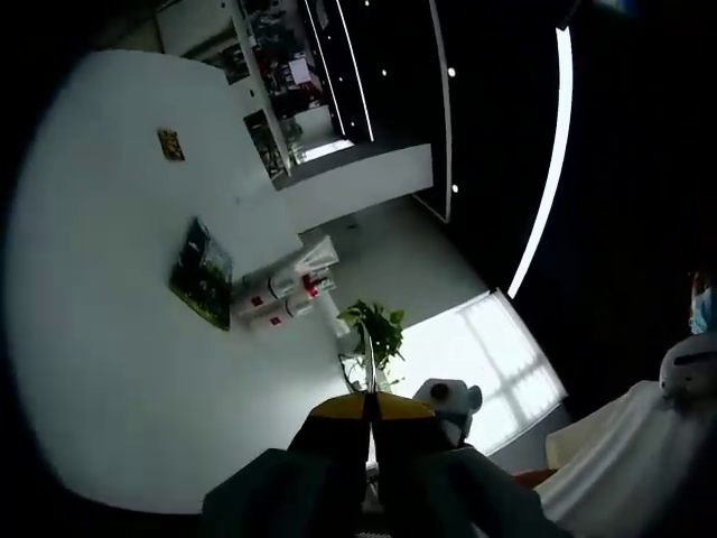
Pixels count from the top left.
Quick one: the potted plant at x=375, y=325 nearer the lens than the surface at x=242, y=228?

no

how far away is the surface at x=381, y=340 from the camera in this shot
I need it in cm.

That's 115.5 cm.

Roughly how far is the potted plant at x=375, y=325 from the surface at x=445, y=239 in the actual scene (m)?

Just about 2.549 m.

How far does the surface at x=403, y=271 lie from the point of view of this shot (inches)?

Somewhere near 120.6 in.

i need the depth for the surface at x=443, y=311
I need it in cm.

It's about 270.2 cm away.

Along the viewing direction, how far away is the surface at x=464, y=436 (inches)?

It's 8.0 in away.

